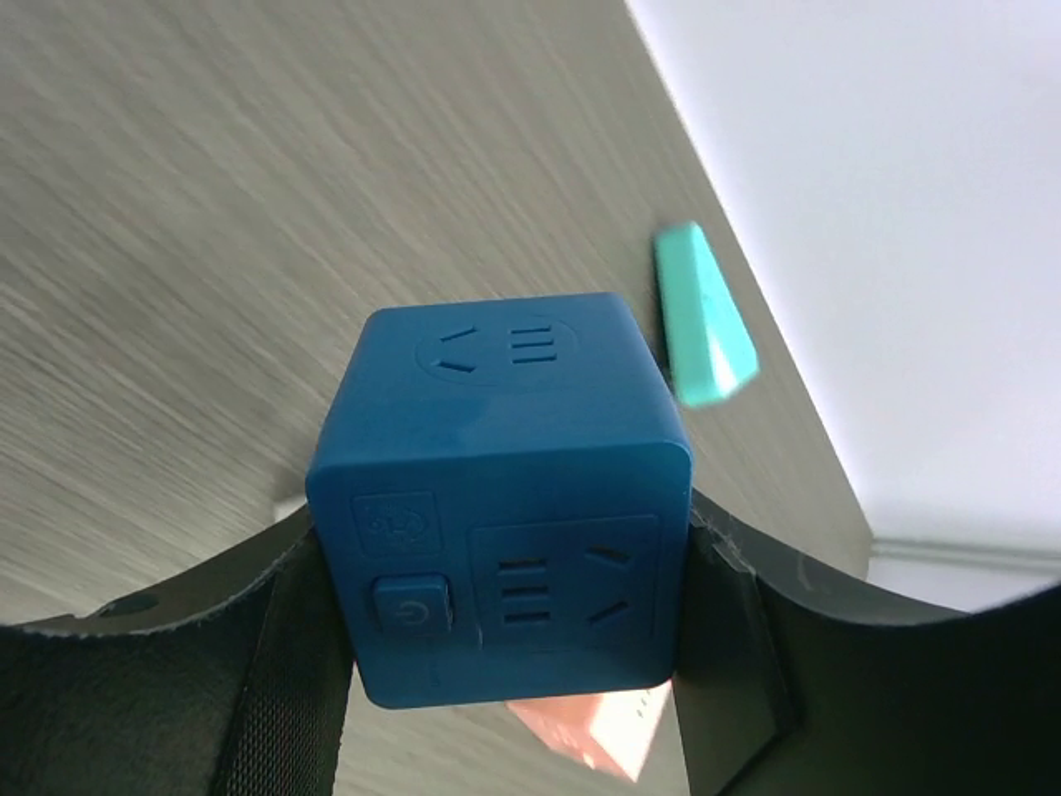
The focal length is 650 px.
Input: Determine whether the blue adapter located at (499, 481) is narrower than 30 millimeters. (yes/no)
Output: no
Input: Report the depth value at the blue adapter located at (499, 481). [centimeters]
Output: Roughly 9.4 centimeters from the viewpoint.
